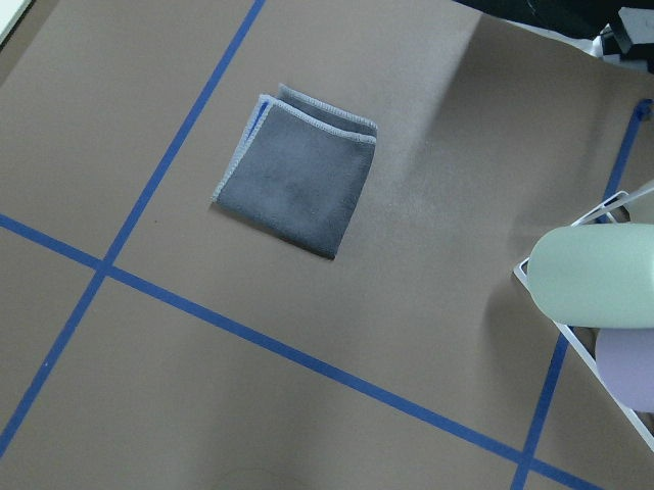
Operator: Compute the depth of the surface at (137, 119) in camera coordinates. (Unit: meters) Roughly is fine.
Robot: 0.46 meters.
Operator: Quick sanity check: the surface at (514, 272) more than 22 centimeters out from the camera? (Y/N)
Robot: Y.
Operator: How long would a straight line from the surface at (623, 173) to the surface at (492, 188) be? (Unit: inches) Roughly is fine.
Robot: 5 inches.
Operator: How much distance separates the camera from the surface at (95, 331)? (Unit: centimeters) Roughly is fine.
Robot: 41 centimeters.
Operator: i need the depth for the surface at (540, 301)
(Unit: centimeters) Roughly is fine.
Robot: 36 centimeters.
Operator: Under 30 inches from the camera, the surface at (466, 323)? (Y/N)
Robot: Y.
